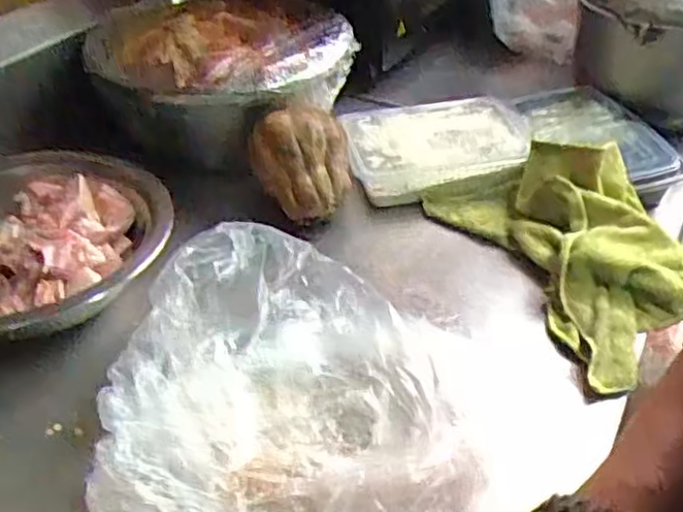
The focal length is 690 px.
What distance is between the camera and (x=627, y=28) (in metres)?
0.751

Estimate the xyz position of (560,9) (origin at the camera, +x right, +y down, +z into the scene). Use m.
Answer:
(0.303, -0.340, 0.945)

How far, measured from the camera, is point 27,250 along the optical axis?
22.07 inches

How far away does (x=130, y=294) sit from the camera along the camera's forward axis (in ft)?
1.948

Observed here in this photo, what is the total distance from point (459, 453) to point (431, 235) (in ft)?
0.953

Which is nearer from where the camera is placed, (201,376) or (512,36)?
(201,376)

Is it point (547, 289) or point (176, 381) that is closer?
point (176, 381)

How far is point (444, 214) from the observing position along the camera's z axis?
0.702 metres

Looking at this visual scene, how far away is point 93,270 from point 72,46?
0.231 m

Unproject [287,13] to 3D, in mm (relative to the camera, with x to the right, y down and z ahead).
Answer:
(-64, -286, 814)

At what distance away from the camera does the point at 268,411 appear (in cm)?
50.7

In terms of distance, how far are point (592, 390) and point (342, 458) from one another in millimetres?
201

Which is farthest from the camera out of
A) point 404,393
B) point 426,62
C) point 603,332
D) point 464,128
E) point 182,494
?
point 426,62

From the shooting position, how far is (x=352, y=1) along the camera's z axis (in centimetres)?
114.8

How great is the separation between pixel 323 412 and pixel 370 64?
1.788 feet

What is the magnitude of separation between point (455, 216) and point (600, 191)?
0.141 m

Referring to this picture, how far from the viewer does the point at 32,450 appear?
52.3cm

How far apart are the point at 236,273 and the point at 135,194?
160 millimetres

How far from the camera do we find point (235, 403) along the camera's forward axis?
50.5cm

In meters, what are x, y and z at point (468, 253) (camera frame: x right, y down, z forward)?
(0.124, -0.003, 0.667)

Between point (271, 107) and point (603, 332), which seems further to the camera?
point (271, 107)

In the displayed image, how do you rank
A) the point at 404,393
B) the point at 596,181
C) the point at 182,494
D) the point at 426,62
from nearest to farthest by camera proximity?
the point at 182,494 → the point at 404,393 → the point at 596,181 → the point at 426,62

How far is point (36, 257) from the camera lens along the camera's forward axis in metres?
0.564
